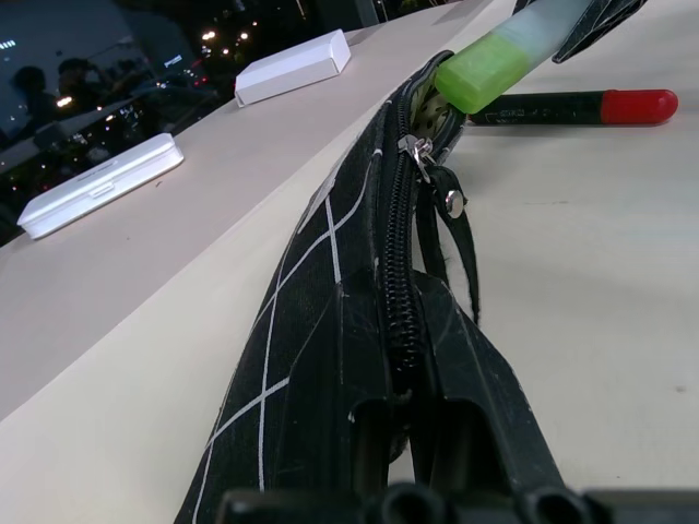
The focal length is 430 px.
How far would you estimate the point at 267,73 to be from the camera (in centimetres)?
63.8

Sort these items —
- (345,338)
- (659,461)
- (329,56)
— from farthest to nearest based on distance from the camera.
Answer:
(329,56) → (659,461) → (345,338)

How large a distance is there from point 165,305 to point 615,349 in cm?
24.8

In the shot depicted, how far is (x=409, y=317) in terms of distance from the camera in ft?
0.239

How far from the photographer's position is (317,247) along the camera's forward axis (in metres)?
0.125

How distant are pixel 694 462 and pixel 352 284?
0.107m

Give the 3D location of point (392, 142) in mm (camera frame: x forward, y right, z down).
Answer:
(122, 12, -35)

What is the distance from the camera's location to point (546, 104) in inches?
10.18

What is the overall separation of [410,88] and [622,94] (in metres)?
0.161

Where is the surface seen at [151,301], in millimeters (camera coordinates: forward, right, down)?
(287, -133, 25)

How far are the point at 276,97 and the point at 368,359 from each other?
2.247 feet

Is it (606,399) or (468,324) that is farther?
(606,399)

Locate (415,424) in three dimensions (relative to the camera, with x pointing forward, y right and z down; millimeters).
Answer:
(67, 10, 25)

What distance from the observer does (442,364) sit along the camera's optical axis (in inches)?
2.55

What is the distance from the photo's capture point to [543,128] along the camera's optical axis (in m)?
0.279

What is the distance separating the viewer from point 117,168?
0.525 metres

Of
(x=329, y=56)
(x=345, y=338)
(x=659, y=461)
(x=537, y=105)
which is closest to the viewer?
(x=345, y=338)

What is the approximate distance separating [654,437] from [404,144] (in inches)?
4.27

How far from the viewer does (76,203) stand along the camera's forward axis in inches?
20.16

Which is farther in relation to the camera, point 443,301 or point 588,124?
point 588,124

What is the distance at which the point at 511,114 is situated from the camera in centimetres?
27.4

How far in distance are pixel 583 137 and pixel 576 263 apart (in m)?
0.119
